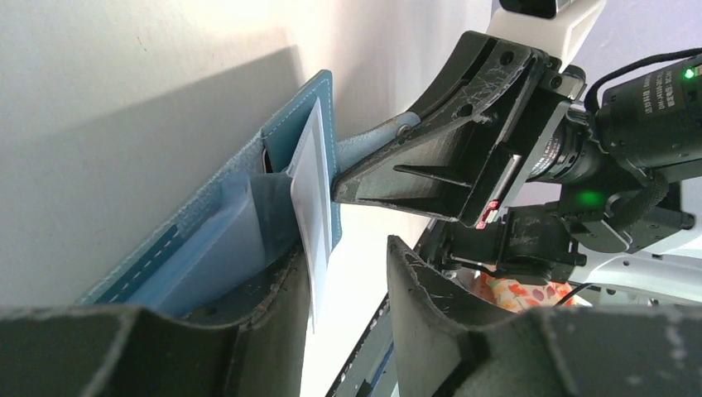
[request] I want to know how far the spot at pixel (82, 81) is from the spot at pixel (454, 246). (Unit: millimetres)
[reply] The distance is about 409 millimeters.
[request] Distance, the spot at pixel (141, 219) to the spot at pixel (7, 122)? (Unit: millimetres)
[reply] About 40 millimeters apart.
[request] Length of the straight line joining the spot at pixel (46, 131) and the spot at pixel (363, 274)? (Unit: millimetres)
[reply] About 211 millimeters, straight-line.
[request] Compare the spot at pixel (363, 274) with the spot at pixel (677, 155): which one is closer to the camera?
[reply] The spot at pixel (677, 155), I think.
[request] Would you say the spot at pixel (454, 246) or the spot at pixel (141, 219) is farther from the camera?
[reply] That would be the spot at pixel (454, 246).
[request] please estimate depth for the spot at pixel (46, 131)
(Unit: millimetres)
[reply] Around 83 millimeters.
[request] The spot at pixel (7, 122) — depth? (Unit: millimetres)
[reply] The depth is 77 millimeters.
[request] Find the depth of the spot at pixel (82, 81). (Unit: millimetres)
[reply] It's roughly 88 millimeters from the lens.
